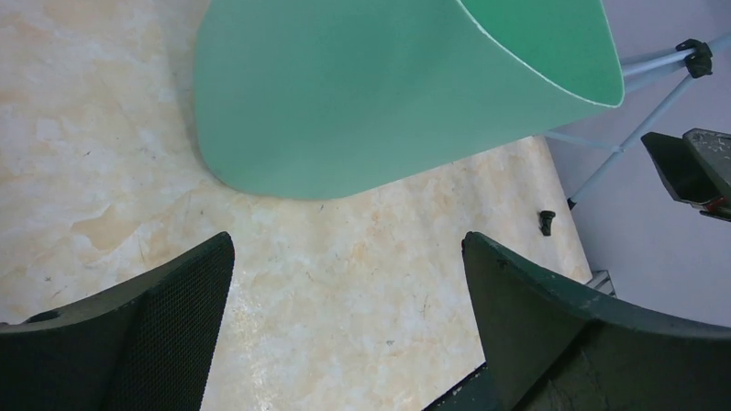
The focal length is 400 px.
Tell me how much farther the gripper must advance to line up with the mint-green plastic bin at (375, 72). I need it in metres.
For the fingertips to be even with the mint-green plastic bin at (375, 72), the arm must advance 0.077 metres.
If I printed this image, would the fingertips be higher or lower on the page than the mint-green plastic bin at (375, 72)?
In the image, the fingertips appear lower than the mint-green plastic bin at (375, 72).
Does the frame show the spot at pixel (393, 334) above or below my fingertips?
The spot at pixel (393, 334) appears below the fingertips in the frame.
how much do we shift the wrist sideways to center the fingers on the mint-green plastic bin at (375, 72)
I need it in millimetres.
Seen from the wrist camera, the mint-green plastic bin at (375, 72) is offset from the fingertips by 12 millimetres right.
